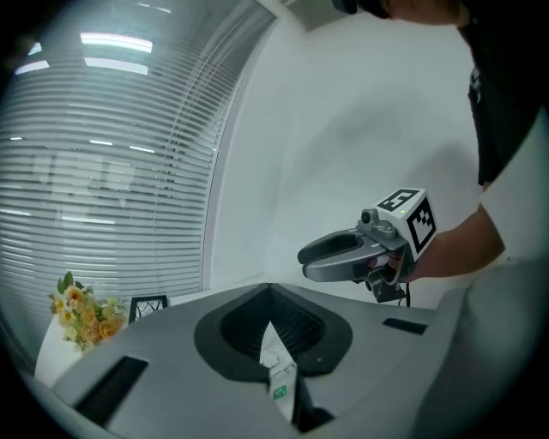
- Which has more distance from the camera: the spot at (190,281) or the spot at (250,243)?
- The spot at (250,243)
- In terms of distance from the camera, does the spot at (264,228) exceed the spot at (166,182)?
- Yes
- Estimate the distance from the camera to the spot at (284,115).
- Approx. 550 millimeters
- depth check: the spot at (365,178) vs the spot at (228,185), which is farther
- The spot at (228,185)
